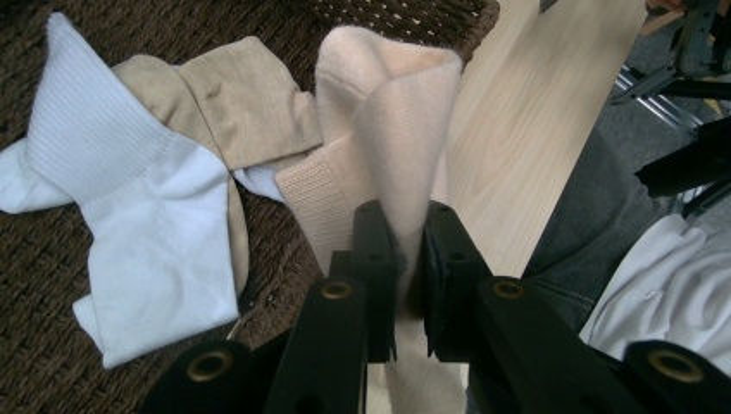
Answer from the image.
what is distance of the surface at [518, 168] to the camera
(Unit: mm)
325 millimeters
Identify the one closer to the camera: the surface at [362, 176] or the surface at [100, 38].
the surface at [362, 176]
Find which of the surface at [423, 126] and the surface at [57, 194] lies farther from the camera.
the surface at [57, 194]
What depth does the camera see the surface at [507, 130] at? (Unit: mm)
327 millimeters
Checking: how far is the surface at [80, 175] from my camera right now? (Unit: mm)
218 millimeters
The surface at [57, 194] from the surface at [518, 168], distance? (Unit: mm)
334 millimeters
